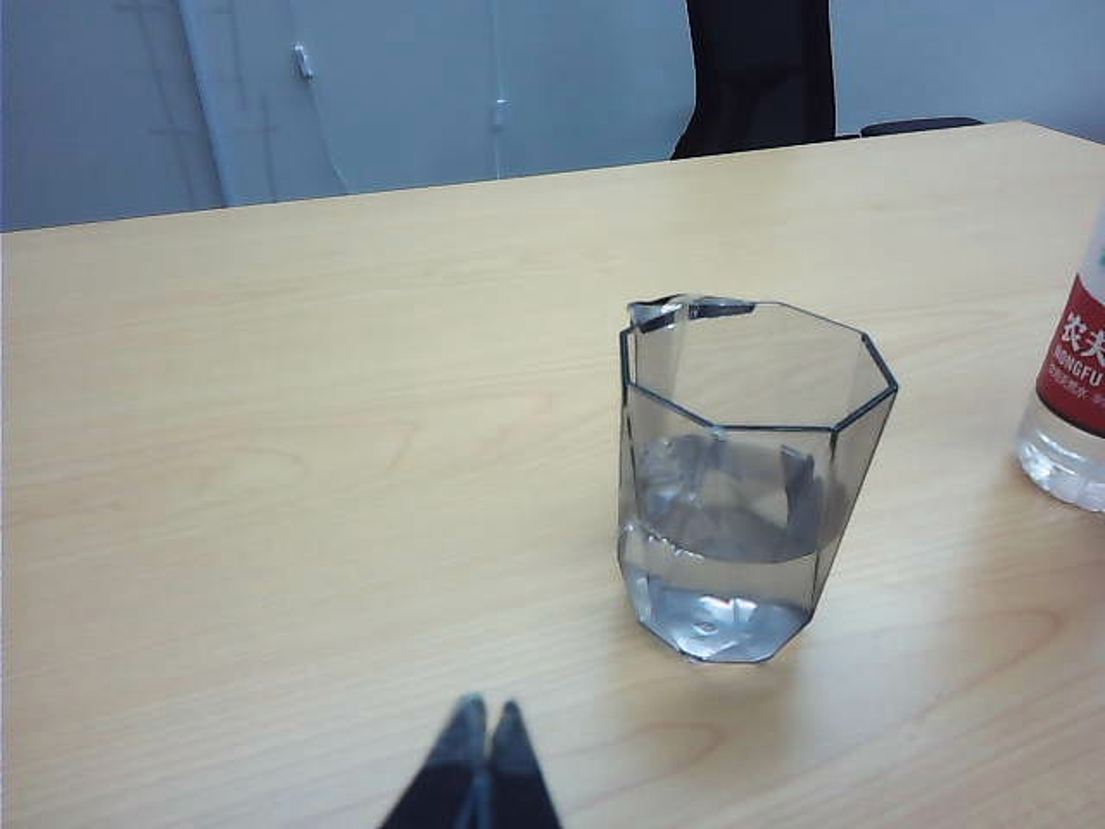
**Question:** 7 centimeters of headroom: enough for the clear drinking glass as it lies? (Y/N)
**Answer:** N.

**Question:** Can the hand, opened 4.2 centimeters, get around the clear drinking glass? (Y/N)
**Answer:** N.

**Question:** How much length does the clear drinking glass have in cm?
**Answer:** 11.9

